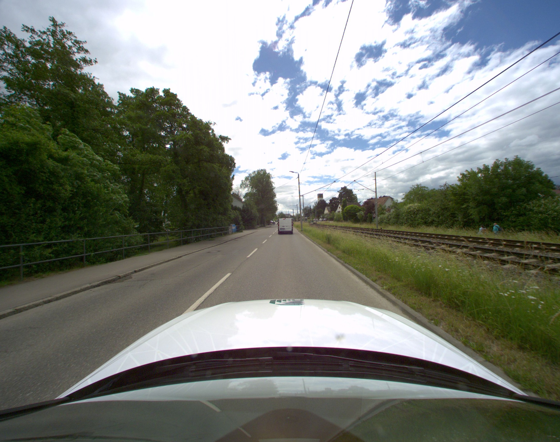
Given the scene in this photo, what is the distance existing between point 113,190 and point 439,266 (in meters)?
13.1

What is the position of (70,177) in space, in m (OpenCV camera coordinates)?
(-8.11, -1.58, 7.95)

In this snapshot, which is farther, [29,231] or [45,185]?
[45,185]

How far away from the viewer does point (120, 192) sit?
11.4 meters

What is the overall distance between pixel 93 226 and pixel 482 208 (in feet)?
101

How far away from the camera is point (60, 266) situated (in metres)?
7.74

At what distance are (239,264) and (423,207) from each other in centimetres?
3234

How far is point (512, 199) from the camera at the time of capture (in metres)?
19.1

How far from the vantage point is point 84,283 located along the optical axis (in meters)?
5.88

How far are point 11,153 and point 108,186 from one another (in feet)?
13.3

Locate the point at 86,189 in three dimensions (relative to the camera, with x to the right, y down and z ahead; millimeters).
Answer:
(-8117, -1210, 8594)

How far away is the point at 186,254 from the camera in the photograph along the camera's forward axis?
449 inches

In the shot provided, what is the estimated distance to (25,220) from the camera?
6620 millimetres

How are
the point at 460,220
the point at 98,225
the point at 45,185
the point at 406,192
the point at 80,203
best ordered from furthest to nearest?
the point at 406,192
the point at 460,220
the point at 98,225
the point at 80,203
the point at 45,185

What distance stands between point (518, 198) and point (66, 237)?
102ft

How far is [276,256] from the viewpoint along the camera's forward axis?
9036mm

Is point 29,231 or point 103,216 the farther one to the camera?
point 103,216

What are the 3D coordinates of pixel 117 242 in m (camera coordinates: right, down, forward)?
(-8.22, 1.13, 10.37)

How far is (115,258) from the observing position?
10349mm

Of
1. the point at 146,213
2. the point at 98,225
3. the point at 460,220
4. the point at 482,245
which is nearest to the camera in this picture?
the point at 98,225

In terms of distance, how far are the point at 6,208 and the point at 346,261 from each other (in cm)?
1063

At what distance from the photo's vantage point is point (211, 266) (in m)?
7.69

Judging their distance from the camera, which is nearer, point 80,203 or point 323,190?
point 80,203
